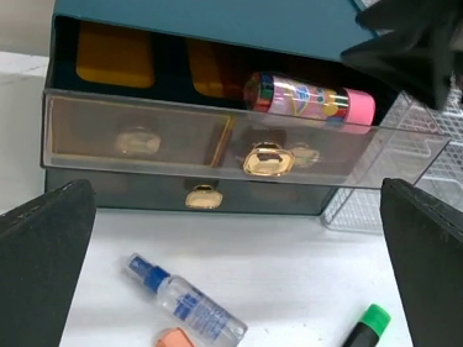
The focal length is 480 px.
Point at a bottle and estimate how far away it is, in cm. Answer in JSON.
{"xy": [201, 315], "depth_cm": 44.9}
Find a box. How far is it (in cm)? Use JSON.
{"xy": [168, 17], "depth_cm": 40.1}
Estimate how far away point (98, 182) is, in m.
0.487
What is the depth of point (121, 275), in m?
0.472
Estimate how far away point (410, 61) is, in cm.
26.8
